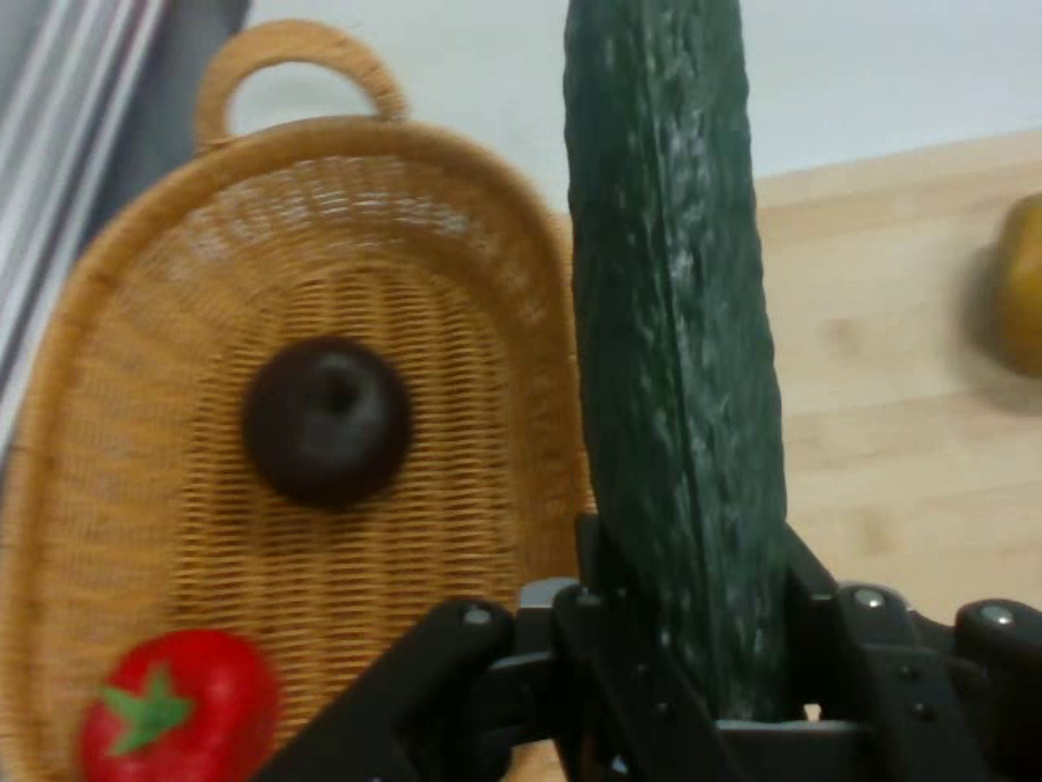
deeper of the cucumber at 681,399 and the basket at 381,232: The basket.
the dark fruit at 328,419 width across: 7 centimeters.
